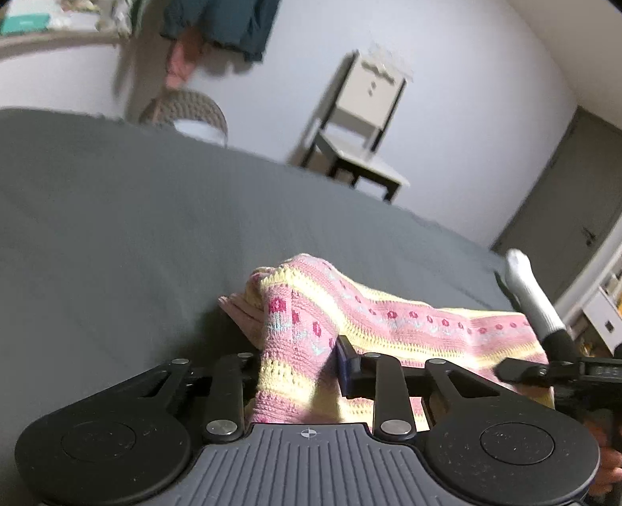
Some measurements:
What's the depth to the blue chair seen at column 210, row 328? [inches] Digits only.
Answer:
Can't see any blue chair.
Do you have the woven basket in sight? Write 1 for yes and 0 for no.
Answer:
1
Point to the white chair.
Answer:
column 361, row 133
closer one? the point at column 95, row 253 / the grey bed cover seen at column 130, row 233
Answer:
point at column 95, row 253
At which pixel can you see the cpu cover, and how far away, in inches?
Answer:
Cpu cover not visible.
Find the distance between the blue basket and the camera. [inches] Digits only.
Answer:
Blue basket not visible.
